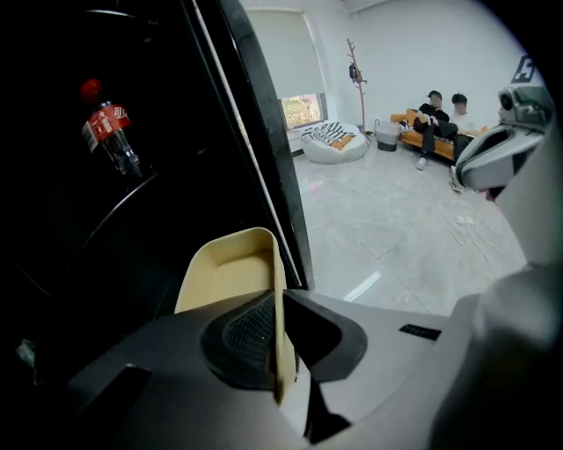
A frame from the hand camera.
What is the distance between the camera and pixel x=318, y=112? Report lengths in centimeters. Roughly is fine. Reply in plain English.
Pixel x=318, y=112 has a depth from the camera of 201 centimeters.
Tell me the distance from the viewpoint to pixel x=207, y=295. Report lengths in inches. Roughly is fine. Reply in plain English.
Pixel x=207, y=295 lies at roughly 5 inches from the camera.
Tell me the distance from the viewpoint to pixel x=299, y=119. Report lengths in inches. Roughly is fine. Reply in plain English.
Pixel x=299, y=119 appears at a camera distance of 78 inches.
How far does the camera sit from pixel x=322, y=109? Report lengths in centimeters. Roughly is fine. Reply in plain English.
From the lens, pixel x=322, y=109 is about 198 centimeters away.
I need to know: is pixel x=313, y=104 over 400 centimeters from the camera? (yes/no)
no
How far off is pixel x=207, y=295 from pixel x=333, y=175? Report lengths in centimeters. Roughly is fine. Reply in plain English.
A straight line from pixel x=333, y=175 to pixel x=207, y=295 would be 155 centimeters long.
